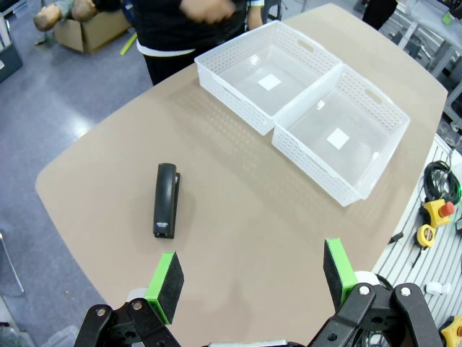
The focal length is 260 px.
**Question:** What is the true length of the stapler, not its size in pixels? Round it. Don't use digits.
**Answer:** twelve centimetres

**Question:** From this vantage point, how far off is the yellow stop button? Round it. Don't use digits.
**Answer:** fifty-eight centimetres

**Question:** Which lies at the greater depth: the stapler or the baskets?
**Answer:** the baskets

